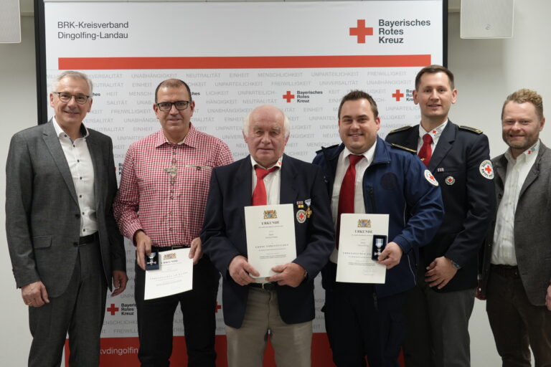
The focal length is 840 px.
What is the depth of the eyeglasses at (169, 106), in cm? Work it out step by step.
Edge pixels: (156, 106), (190, 104)
True span ≈ 14.9 cm
Span in the image = √((190 - 156)² + (106 - 104)²) = 34 px
Distance from the camera = focal length × true span / span in the image = 840 × 14.9 / 34 = 368.1 cm
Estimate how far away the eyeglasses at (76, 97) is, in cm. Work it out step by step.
Edge pixels: (53, 93), (91, 97)
True span ≈ 17.2 cm
Span in the image = √((91 - 53)² + (97 - 93)²) = 38 px
Distance from the camera = focal length × true span / span in the image = 840 × 17.2 / 38 = 380.2 cm
